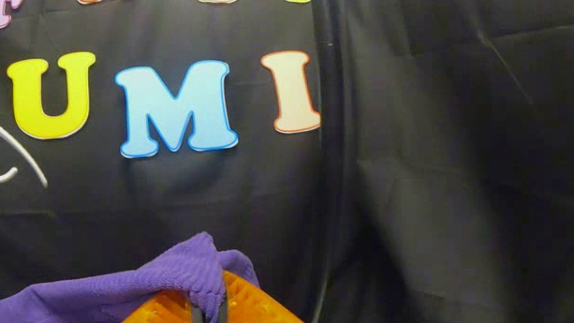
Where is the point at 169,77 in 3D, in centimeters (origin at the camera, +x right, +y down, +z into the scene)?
(-35.0, -29.3, 83.1)

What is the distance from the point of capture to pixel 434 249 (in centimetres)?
66.6

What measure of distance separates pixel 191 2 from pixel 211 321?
40.69 inches

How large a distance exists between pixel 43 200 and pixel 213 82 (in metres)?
0.685

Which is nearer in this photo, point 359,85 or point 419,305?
point 419,305

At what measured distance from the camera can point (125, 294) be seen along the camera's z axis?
118 millimetres

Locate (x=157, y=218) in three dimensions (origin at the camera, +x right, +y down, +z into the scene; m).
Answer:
(-0.375, 0.202, 0.824)

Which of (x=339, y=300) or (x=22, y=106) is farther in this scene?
(x=339, y=300)

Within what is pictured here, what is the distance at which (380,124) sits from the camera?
0.908 meters

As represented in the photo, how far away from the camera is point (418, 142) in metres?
0.788

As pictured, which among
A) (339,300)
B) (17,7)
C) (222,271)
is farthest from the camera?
(339,300)

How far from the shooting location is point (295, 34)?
3.178ft

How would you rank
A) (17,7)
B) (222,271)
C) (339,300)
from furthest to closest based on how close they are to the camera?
(339,300)
(17,7)
(222,271)

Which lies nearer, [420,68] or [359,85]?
[420,68]

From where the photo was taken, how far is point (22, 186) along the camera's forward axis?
0.648 m

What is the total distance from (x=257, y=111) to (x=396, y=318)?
85.8 centimetres

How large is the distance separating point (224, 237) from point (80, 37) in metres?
0.878

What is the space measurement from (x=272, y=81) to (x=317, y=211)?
0.520 m

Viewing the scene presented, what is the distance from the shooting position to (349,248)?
1055 mm

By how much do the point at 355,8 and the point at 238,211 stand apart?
0.928 meters

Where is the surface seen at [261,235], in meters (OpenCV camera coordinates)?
(-0.074, 0.277, 0.966)

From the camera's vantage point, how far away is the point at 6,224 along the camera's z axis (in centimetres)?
61.2

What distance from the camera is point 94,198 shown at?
74.8 cm
